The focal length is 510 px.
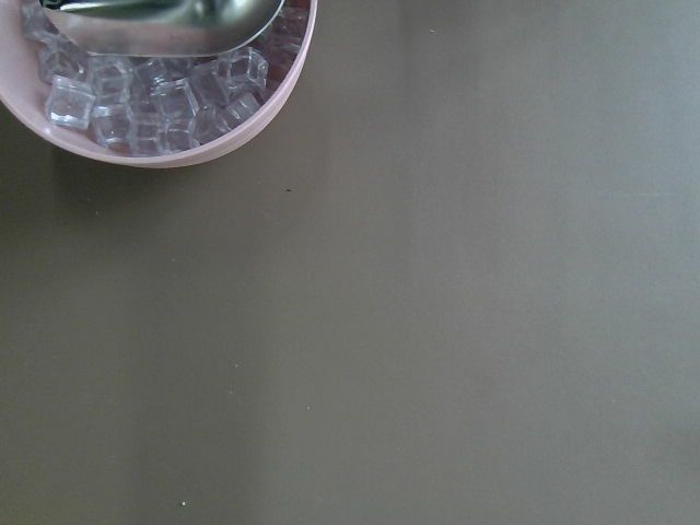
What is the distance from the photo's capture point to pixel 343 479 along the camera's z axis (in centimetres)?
36.1

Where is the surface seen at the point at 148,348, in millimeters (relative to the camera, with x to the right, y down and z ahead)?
(-147, 63, 367)

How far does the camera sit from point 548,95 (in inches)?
15.19

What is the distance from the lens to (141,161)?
280 millimetres

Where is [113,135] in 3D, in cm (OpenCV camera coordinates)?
(-15.4, -8.2, 32.8)

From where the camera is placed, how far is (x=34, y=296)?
0.369m

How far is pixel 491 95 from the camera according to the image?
1.264ft

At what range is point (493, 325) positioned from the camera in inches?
14.60

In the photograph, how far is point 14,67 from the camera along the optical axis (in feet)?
1.002

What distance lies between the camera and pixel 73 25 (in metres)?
0.303

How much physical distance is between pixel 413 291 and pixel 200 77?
205 millimetres

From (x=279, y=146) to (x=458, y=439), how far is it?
25.2 cm

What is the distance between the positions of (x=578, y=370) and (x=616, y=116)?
0.194 m

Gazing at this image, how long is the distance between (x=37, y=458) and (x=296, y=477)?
18.6cm

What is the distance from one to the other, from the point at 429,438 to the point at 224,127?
0.835 feet

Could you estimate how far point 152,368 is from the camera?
1.200 feet

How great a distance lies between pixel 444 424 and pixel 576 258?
0.514 feet

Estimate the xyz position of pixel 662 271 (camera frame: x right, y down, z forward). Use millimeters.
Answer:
(231, 8, 375)

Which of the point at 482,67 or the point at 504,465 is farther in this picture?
the point at 482,67
